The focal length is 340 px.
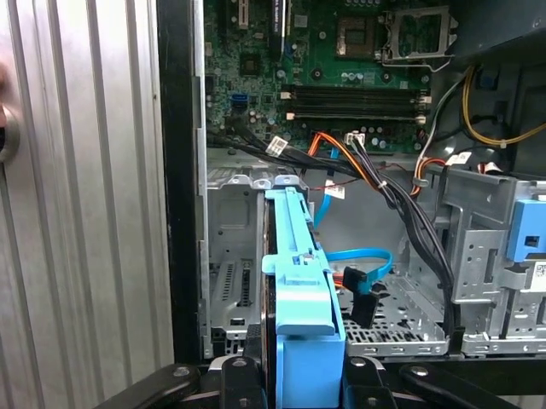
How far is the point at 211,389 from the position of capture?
0.102 meters

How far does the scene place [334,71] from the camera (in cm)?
35.8

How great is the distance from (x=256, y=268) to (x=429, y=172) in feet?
0.708

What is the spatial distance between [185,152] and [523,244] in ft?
0.820

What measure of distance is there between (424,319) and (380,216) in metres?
0.142

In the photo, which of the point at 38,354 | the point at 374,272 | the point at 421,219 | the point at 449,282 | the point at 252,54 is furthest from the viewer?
the point at 38,354

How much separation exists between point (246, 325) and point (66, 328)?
29.6 cm

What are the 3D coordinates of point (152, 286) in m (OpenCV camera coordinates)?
(-0.149, 0.098, 0.423)

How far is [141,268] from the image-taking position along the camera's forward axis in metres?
0.417

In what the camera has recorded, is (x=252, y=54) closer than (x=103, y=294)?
Yes

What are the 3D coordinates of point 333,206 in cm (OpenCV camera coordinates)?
(7.6, -0.2, 41.1)

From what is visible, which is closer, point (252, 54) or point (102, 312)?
point (252, 54)

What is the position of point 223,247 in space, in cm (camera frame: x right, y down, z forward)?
(-5.8, 4.7, 41.0)

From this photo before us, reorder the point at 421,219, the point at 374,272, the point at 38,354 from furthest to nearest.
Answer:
the point at 38,354 → the point at 421,219 → the point at 374,272

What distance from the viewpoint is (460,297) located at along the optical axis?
26.3 cm

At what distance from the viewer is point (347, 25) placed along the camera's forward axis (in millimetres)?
348

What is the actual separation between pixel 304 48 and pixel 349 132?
0.328 ft

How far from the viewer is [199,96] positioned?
0.705ft

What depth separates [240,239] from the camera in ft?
1.342

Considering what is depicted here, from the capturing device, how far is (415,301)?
13.73 inches

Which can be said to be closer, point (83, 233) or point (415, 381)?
point (415, 381)

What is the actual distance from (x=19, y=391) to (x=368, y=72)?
0.592 metres

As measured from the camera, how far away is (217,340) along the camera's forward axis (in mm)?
254
